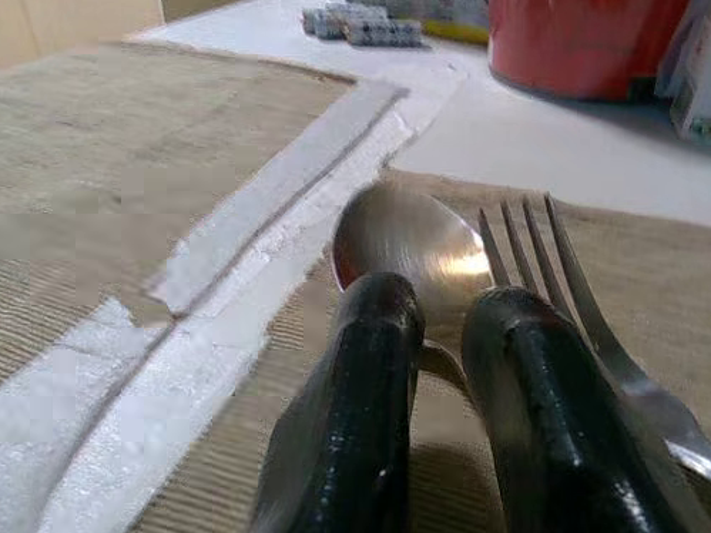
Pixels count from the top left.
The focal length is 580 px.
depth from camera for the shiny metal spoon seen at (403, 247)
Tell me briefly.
Close to 16.2 cm.
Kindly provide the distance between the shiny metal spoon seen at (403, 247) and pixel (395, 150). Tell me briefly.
~7.3 cm
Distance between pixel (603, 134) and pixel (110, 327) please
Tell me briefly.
~20.9 cm
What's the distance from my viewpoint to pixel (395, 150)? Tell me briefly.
Approximately 22.3 cm.
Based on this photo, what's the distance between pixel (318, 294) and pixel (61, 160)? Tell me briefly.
Around 11.8 cm, point to point.
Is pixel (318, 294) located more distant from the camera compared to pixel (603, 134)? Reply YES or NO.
NO
